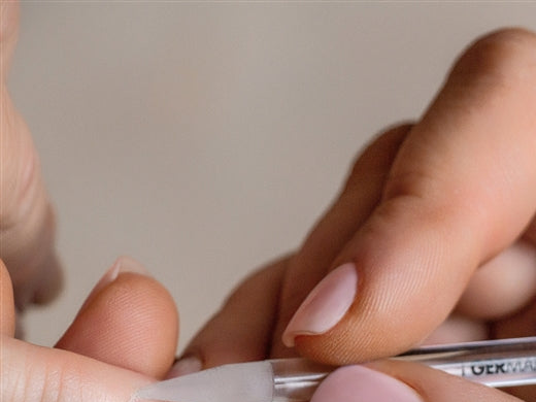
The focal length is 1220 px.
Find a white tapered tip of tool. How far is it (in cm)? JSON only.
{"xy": [218, 387], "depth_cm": 15.2}
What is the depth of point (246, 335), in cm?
19.2
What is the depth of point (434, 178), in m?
0.178
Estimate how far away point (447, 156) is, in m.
0.181
